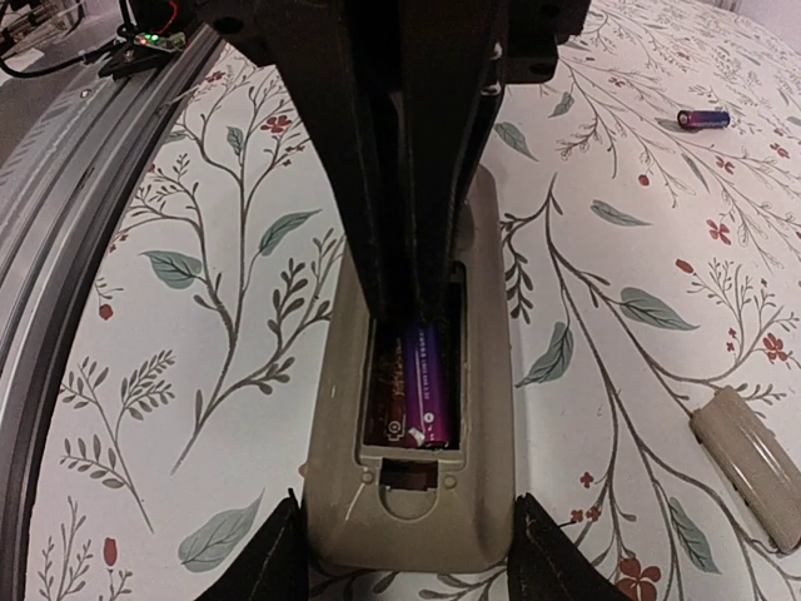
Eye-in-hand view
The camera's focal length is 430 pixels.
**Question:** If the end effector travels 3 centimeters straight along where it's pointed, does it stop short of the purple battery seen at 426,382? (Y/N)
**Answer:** N

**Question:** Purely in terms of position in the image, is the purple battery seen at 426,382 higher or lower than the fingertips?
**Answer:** higher

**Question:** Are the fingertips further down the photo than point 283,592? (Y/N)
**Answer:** N

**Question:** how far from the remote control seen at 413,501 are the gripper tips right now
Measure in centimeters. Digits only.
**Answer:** 1.5

